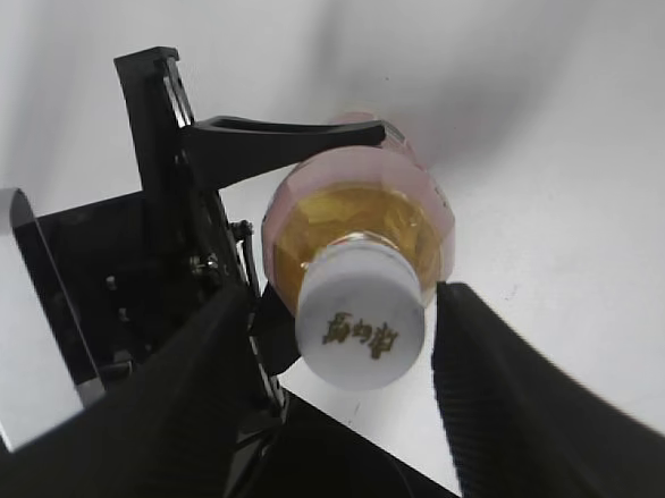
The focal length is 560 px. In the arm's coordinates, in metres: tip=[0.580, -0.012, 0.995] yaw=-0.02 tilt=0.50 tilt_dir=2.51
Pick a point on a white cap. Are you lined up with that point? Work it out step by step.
White cap: pixel (361, 317)
Spot straight below the gripper: (489, 197)
Error right in the picture ≈ 0.007 m, ignoring height (the point only appears left of the landing spot because of the viewpoint)
Error up in the picture ≈ 0.004 m
Picture right, in the arm's axes = (cos(yaw), sin(yaw)) = (cos(-0.02), sin(-0.02)) = (1.000, -0.020)
Picture up, in the arm's axes = (-sin(yaw), cos(yaw)) = (0.020, 1.000)
Move = error right × picture right + error up × picture up = 0.007 × (1.000, -0.020) + 0.004 × (0.020, 1.000) = (0.007, 0.004) m
Target = tip + move = (0.580, -0.012) + (0.007, 0.004) = (0.587, -0.008) m
Distance to move = √(0.007² + 0.004²) = 0.008 m
Lined up (within 0.02 m)? 0.008 < 0.02, so yes
